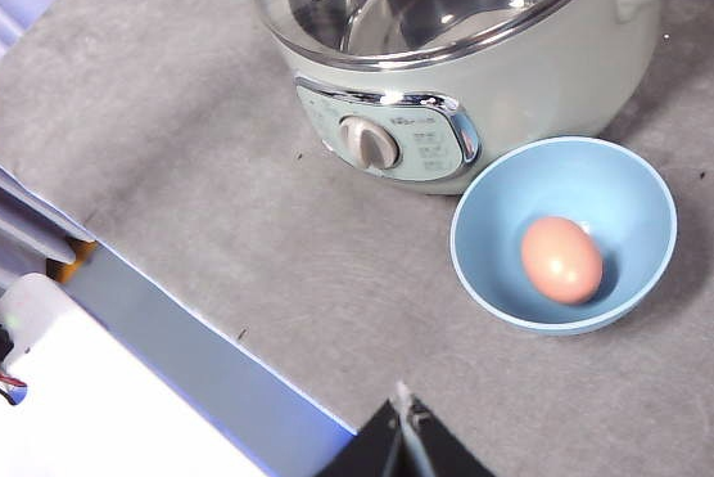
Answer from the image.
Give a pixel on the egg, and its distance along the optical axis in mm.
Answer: (559, 259), 329 mm
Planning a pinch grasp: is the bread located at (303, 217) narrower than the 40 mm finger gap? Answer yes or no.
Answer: I don't see any bread in this image.
